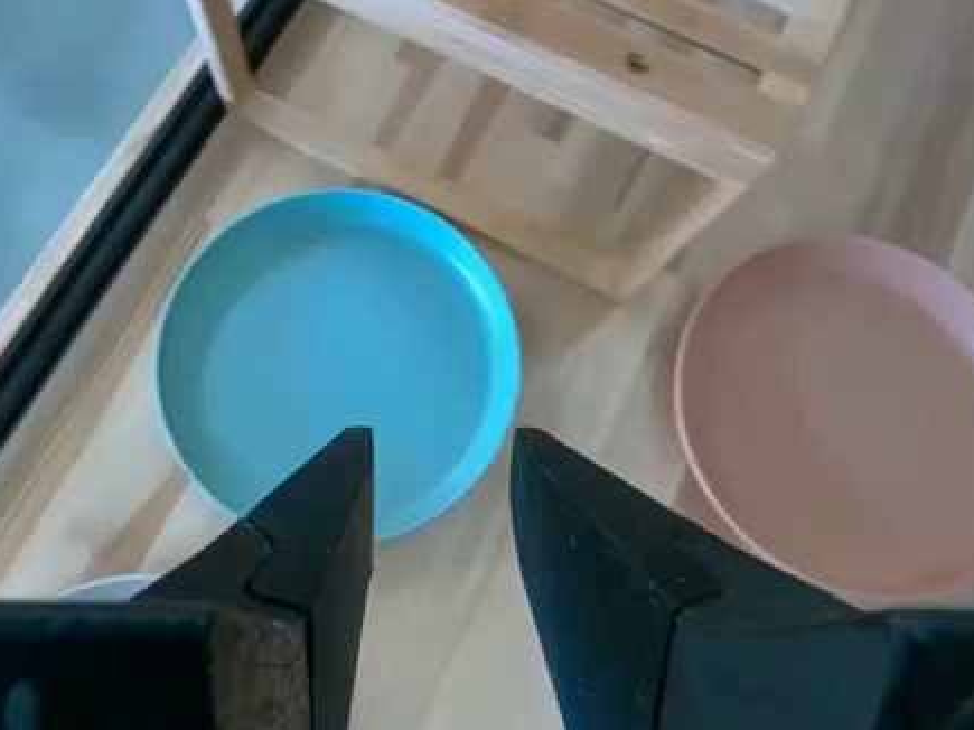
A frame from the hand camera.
How far should I advance the hand so its fingertips are level with the blue plate near (339, 325)?
About 27.7 cm.
Quick one: lateral offset from the jaws to the blue plate near (339, 325)?
Left: 3.6 cm.
Tell me the along-axis distance from the gripper's tips to the tan-pink plate near (860, 415).
About 25.0 cm.
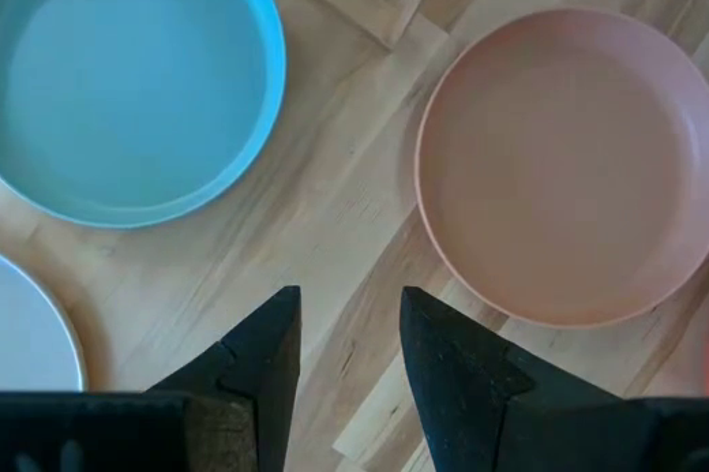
How far should I advance the hand so its fingertips are level with the blue plate near (120, 74)?
About 18.3 cm.
Quick one: lateral offset from the jaws to the blue plate near (120, 74)?
Left: 12.9 cm.
Tell me the along-axis distance from the gripper's tips to the tan-pink plate near (576, 163).
About 17.4 cm.
